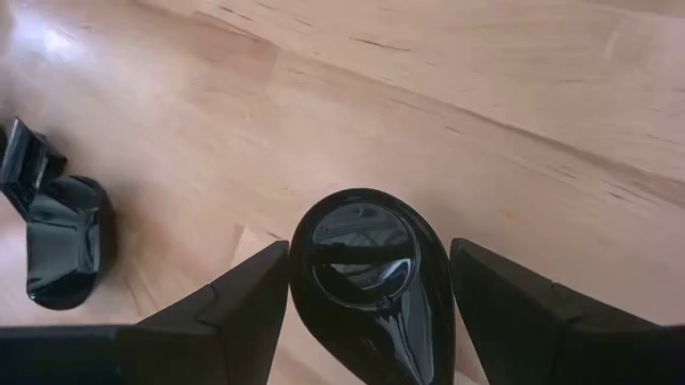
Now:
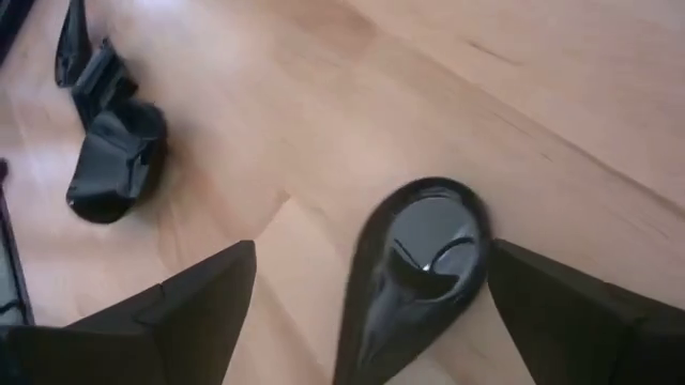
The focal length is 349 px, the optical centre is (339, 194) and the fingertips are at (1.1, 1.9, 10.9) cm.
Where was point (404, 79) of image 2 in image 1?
[314, 90]
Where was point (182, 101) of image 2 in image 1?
[114, 164]
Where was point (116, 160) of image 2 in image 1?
[66, 240]
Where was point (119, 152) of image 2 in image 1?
[67, 231]
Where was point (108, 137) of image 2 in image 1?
[49, 220]
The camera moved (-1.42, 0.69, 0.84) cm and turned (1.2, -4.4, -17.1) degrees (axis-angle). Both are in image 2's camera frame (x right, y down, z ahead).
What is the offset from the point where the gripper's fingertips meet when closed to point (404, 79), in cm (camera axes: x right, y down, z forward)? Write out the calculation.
Same point in image 1: (314, 90)
Lens distortion: small
With the camera's turn undone = (314, 90) rotated by (-1.2, 4.4, 17.1) degrees = (371, 99)
Disparity in x = 371 - 404 = -33 px
Pixels from centre = 371 - 339 = 32 px
Depth = (focal length * move right - pixels from centre * move ahead) / disparity = (349 * (-1.42) - 32 * 0.84) / (-33) = (-495.58 - 26.88) / (-33) = -522.46 / (-33) = 15.8 cm
Right of the camera = (x - centre x) * depth / focal length = (404 - 339) * 15.8 / 349 = 2.9 cm
Down from the camera = (y - centre y) * depth / focal length = (79 - 194) * 15.8 / 349 = -5.2 cm
From the fingertips = (right, down, depth) - fingertips = (2.9, -5.2, 15.8) - (1.1, 1.9, 10.9) = (1.8, -7.1, 4.9) cm
Between the fingers? no
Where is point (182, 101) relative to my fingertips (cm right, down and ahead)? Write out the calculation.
Same point in image 1: (114, 164)
Lens distortion: small
With the camera's turn undone = (114, 164) rotated by (-1.2, 4.4, 17.1) degrees = (167, 114)
Disparity in x = 167 - 182 = -15 px
Pixels from centre = 167 - 339 = -172 px
Depth = (focal length * move right - pixels from centre * move ahead) / disparity = (349 * (-1.42) - (-172) * 0.84) / (-15) = (-495.58 - (-144.48)) / (-15) = -351.1 / (-15) = 23.4 cm
Right of the camera ~ -10.7 cm
Down from the camera ~ -6.4 cm
From the fingertips = (right, down, depth) - fingertips = (-10.7, -6.4, 23.4) - (1.1, 1.9, 10.9) = (-11.8, -8.3, 12.5) cm
Between the fingers? no
